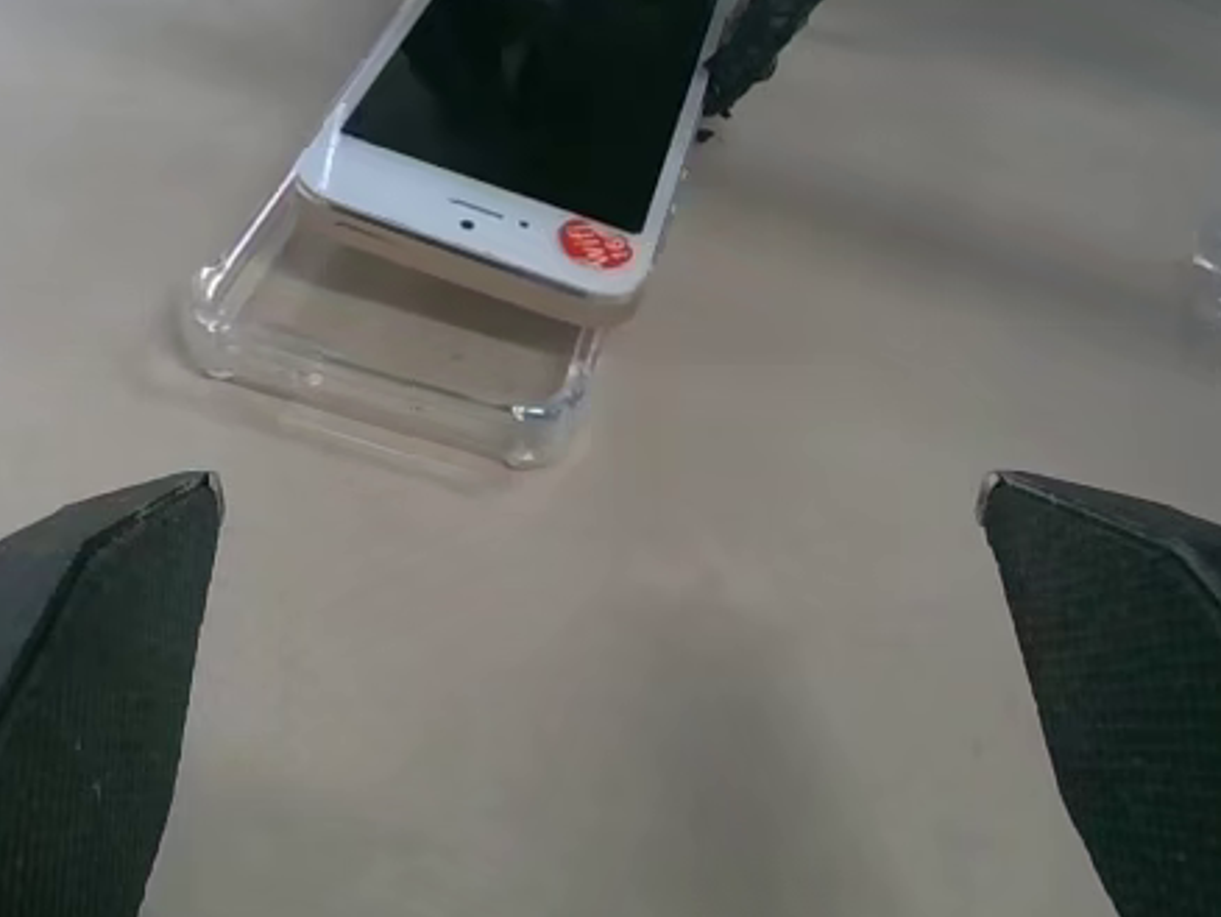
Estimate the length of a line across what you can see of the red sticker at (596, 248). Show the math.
Real size ≈ 1.1 cm
Opposite edges: (557, 233), (630, 261)
Size in pixels = √((630 − 557)² + (261 − 233)²) = 78 px
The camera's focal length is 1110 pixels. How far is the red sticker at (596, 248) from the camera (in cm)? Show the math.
Distance from the camera = focal length × real size / size in pixels = 1110 × 1.1 / 78 = 15.7 cm
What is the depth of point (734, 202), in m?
0.19
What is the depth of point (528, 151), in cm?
17.3
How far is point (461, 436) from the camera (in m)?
0.15
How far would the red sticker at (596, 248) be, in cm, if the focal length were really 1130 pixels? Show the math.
Distance from the camera = focal length × real size / size in pixels = 1130 × 1.1 / 78 = 15.9 cm
